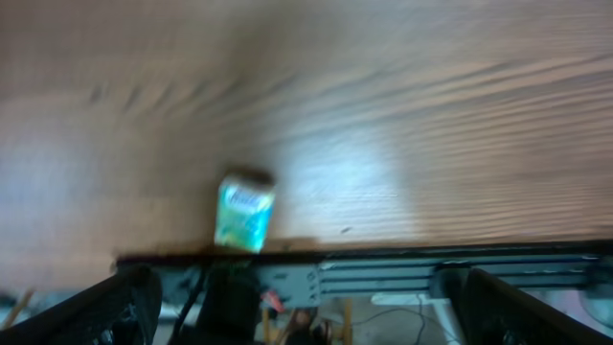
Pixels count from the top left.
- end effector approach offset of the teal-and-white plastic packet: 18.9 cm.
- the teal-and-white plastic packet lateral position vs fingertips: Left 6.0 cm.
